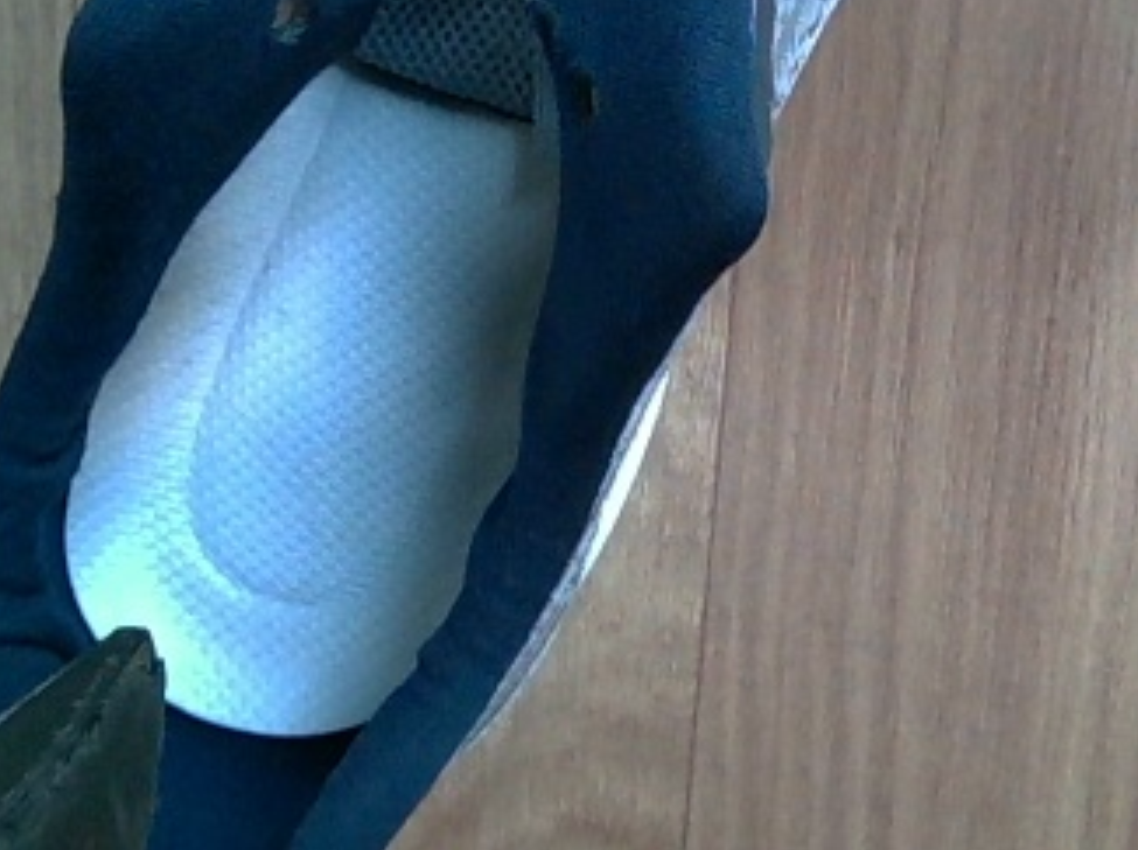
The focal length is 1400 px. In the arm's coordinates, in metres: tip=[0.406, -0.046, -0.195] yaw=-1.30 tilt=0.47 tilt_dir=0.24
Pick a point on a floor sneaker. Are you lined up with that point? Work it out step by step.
Floor sneaker: pixel (320, 473)
Going straight down, the gripper lands at: (659, 460)
Gap right in the picture ≈ -0.043 m
Gap up in the picture ≈ 0.005 m
Picture right, in the arm's axes = (cos(yaw), sin(yaw)) = (cos(-1.30), sin(-1.30)) = (0.267, -0.964)
Picture up, in the arm's axes = (-sin(yaw), cos(yaw)) = (0.964, 0.267)
Move = gap right × picture right + gap up × picture up = -0.043 × (0.267, -0.964) + 0.005 × (0.964, 0.267) = (-0.007, 0.043) m
Target = tip + move = (0.406, -0.046) + (-0.007, 0.043) = (0.399, -0.003) m
Length of the move = √((-0.007)² + 0.043²) = 0.044 m
Lined up (within 0.02 m)? 0.044 ≥ 0.02, so no
